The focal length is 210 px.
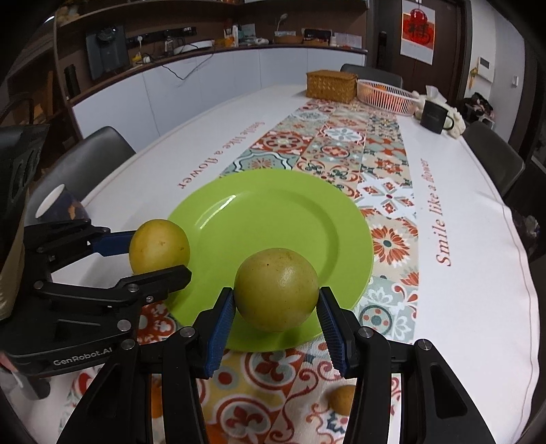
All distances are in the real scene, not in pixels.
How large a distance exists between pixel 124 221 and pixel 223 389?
0.27 metres

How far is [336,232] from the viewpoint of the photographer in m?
0.21

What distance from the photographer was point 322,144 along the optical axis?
0.37 m

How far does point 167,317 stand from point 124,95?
102.9cm

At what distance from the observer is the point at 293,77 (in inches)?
56.04

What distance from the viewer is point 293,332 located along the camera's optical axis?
0.14 m

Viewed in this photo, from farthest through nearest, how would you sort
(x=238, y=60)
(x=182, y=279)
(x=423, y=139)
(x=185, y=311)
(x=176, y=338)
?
(x=238, y=60), (x=423, y=139), (x=185, y=311), (x=182, y=279), (x=176, y=338)

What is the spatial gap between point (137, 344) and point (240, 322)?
0.322 feet

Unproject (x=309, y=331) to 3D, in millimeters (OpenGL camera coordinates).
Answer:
(24, -70, -141)

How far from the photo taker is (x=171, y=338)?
67 millimetres

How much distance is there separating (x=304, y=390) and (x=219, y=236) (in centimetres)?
17.1

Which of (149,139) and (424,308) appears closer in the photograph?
(424,308)

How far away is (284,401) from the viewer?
4.81 inches

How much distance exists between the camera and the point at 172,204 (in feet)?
0.89

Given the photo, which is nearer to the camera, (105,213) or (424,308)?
(424,308)

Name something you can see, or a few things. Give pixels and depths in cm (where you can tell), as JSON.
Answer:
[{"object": "greenish-yellow fruit", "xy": [276, 289], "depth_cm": 9.6}, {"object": "dark blue cup", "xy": [58, 205]}, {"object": "small orange fruit", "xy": [342, 399], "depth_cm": 10.6}]

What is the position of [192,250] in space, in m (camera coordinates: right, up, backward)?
(-0.087, -0.016, -0.208)

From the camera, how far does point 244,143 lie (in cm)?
37.6
